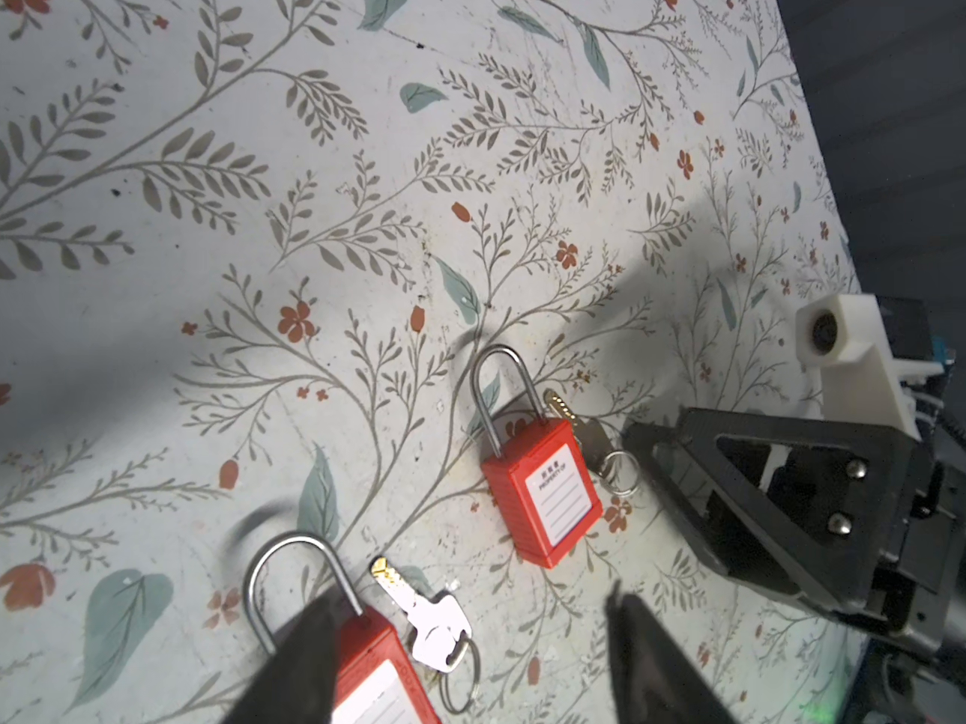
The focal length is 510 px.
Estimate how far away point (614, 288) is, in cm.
27.4
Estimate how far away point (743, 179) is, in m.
0.364
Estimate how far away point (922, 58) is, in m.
0.418
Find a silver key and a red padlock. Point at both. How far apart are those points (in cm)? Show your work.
Silver key: at (440, 621), depth ≈ 19.7 cm
Red padlock: at (535, 472), depth ≈ 20.7 cm
Gap in the image plane ≈ 6.5 cm
Depth gap = 20.7 − 19.7 = 1.0 cm
Distance = √(gap in the image plane² + depth gap²) = √(6.5² + 1.0²) = 6.6 cm
